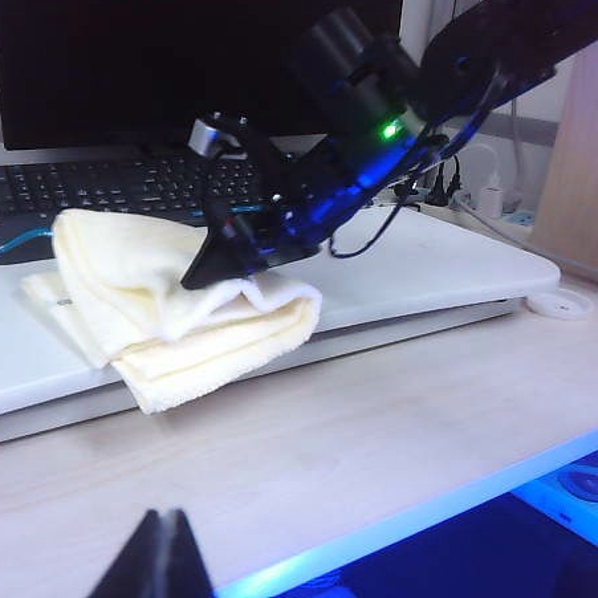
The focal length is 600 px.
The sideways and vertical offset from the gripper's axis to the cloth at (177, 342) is 3 centimeters left and 16 centimeters down.
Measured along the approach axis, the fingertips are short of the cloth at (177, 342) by 28 centimeters.
